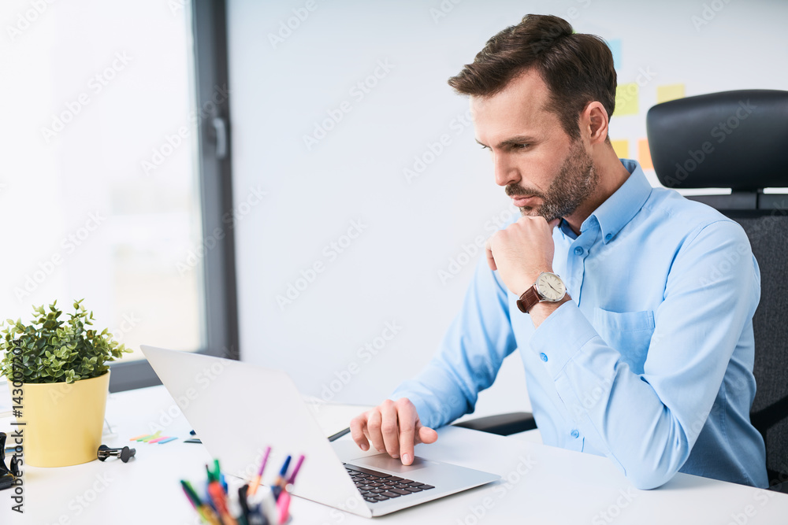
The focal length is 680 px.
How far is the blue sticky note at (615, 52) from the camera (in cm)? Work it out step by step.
Edge pixels: (610, 39), (620, 69)
Real size ≈ 9.1 cm
Size in the image = √((620 − 610)² + (69 − 39)²) = 32 px
Distance from the camera = focal length × real size / size in the image = 680 × 9.1 / 32 = 193.4 cm
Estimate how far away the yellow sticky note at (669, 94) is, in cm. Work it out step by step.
Edge pixels: (656, 94), (685, 91)
Real size ≈ 7.7 cm
Size in the image = √((685 − 656)² + (94 − 91)²) = 29 px
Distance from the camera = focal length × real size / size in the image = 680 × 7.7 / 29 = 180.6 cm
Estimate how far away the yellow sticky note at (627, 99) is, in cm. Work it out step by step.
Edge pixels: (626, 83), (626, 115)
Real size ≈ 9.0 cm
Size in the image = 115 − 83 = 32 px
Distance from the camera = focal length × real size / size in the image = 680 × 9.0 / 32 = 191.2 cm
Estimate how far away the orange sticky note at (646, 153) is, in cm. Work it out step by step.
Edge pixels: (640, 138), (647, 169)
Real size ≈ 8.9 cm
Size in the image = √((647 − 640)² + (169 − 138)²) = 32 px
Distance from the camera = focal length × real size / size in the image = 680 × 8.9 / 32 = 189.1 cm
